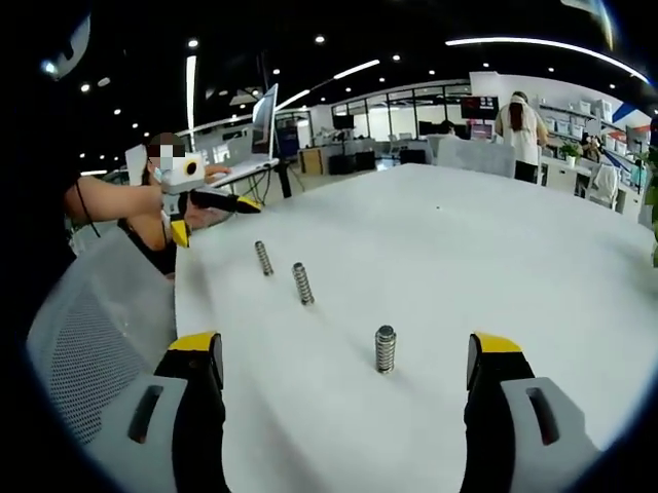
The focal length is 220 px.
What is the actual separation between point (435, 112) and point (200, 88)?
5740mm

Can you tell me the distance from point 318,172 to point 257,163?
457.2 cm

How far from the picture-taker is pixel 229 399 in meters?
0.150

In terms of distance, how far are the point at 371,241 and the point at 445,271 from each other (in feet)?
0.499

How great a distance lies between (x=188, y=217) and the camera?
34.8 centimetres

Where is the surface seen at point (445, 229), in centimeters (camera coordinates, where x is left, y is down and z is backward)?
(-21.6, -2.6, -40.3)

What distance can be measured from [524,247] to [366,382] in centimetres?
36.9

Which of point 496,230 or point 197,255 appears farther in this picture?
point 197,255

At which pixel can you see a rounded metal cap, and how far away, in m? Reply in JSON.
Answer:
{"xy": [387, 333], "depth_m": 0.149}

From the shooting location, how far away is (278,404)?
14.9 cm

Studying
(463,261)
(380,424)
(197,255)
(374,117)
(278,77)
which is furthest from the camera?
(374,117)

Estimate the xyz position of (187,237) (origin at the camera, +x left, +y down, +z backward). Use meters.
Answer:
(0.203, -0.006, -0.242)

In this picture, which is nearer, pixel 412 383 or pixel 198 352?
pixel 198 352

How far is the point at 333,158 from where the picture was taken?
15.744 feet

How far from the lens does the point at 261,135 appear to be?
65.8 centimetres

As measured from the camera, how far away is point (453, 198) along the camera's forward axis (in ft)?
1.858

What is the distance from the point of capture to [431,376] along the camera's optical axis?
0.510 feet

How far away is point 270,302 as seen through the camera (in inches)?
11.07
